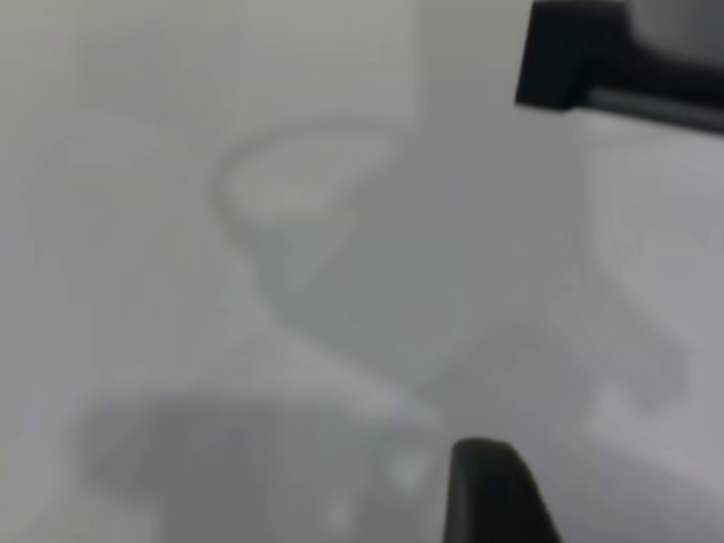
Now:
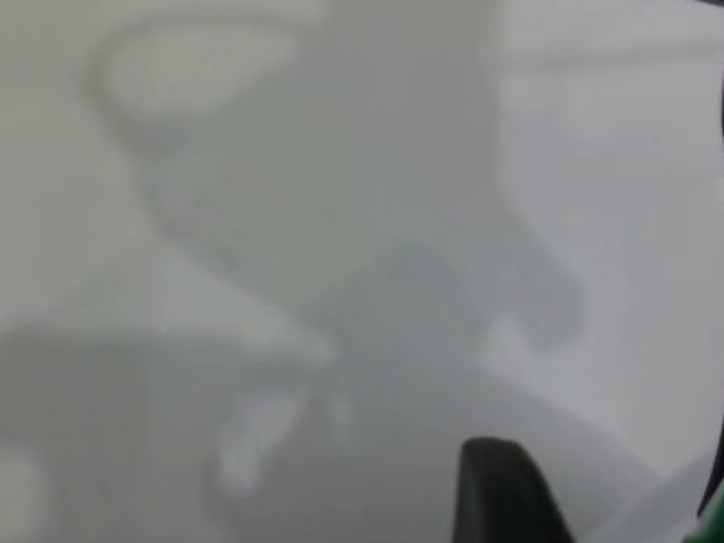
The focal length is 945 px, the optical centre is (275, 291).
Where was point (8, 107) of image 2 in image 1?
[148, 219]
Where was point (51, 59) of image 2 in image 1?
[182, 175]
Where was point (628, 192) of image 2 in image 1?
out of view
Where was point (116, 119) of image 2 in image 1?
[239, 223]
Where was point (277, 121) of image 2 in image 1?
[382, 215]
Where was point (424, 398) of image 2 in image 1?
[532, 464]
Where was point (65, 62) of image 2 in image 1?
[194, 177]
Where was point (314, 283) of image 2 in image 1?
[423, 360]
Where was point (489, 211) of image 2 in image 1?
[586, 285]
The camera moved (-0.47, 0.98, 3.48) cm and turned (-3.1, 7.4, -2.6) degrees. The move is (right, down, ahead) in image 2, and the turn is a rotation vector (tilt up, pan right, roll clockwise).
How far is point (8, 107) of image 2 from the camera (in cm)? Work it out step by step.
In image 1: (148, 219)
Lens distortion: small
Corrected for the turn = (148, 219) rotated by (3.1, -7.4, 2.6) degrees = (24, 156)
Shift in y = 156 - 107 = 49 px
Pixels from centre = 156 - 291 = -135 px
Depth = (focal length · move down - pixels from centre · move ahead) / shift = (945 · 0.98 - (-135) · 3.48) / 49 = (926.1 - (-469.8)) / 49 = 1395.9 / 49 = 28.5 cm
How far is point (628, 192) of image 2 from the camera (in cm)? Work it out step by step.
In image 1: out of view, so can't triangulate
Depth ≈ 33.6 cm
